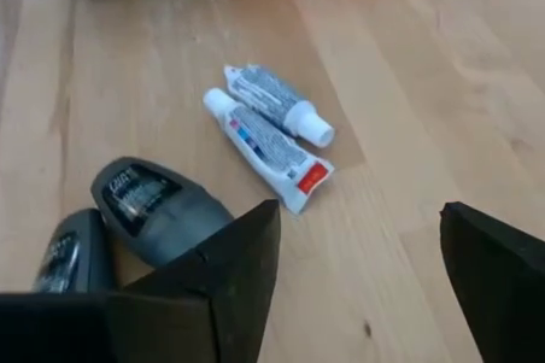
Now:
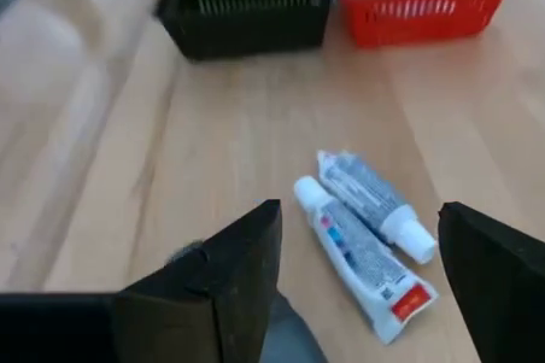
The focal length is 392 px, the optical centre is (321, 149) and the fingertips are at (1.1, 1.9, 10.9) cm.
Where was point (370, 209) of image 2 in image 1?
[273, 108]
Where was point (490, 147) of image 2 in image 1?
[380, 45]
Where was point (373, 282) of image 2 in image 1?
[280, 167]
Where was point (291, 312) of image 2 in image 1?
[208, 196]
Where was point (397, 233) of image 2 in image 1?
[298, 125]
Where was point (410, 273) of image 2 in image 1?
[311, 155]
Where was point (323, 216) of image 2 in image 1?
[232, 119]
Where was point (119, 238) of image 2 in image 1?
[46, 169]
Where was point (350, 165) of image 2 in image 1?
[254, 75]
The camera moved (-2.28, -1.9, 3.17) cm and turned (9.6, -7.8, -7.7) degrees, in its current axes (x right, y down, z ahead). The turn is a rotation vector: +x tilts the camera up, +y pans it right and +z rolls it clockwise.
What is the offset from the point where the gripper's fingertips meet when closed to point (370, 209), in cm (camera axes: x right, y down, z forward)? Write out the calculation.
Match in image 1: (273, 108)
Lens distortion: small
Corrected for the turn = (273, 108) rotated by (-9.6, 7.8, 7.7) degrees = (328, 171)
Parallax in x = 328 - 370 = -42 px
Pixels from centre = 328 - 321 = 7 px
Depth = (focal length · move right - pixels from centre · move ahead) / parallax = (392 · (-2.28) - 7 · 3.17) / (-42) = (-893.76 - 22.19) / (-42) = -915.95 / (-42) = 21.8 cm
Right of the camera = (x - centre x) · depth / focal length = (370 - 321) · 21.8 / 392 = 2.7 cm
Down from the camera = (y - centre y) · depth / focal length = (209 - 149) · 21.8 / 392 = 3.3 cm
From the fingertips = (right, down, depth) - fingertips = (2.7, 3.3, 21.8) - (1.1, 1.9, 10.9) = (1.6, 1.4, 10.9) cm
Between the fingers? no
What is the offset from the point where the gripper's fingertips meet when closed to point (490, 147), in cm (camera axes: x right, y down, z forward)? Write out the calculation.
Match in image 1: (380, 45)
Lens distortion: small
Corrected for the turn = (380, 45) rotated by (-9.6, 7.8, 7.7) degrees = (443, 123)
Parallax in x = 443 - 490 = -47 px
Pixels from centre = 443 - 321 = 122 px
Depth = (focal length · move right - pixels from centre · move ahead) / parallax = (392 · (-2.28) - 122 · 3.17) / (-47) = (-893.76 - 386.74) / (-47) = -1280.5 / (-47) = 27.2 cm
Right of the camera = (x - centre x) · depth / focal length = (490 - 321) · 27.2 / 392 = 11.7 cm
Down from the camera = (y - centre y) · depth / focal length = (147 - 149) · 27.2 / 392 = -0.1 cm
From the fingertips = (right, down, depth) - fingertips = (11.7, -0.1, 27.2) - (1.1, 1.9, 10.9) = (10.6, -2.0, 16.3) cm
Between the fingers? no
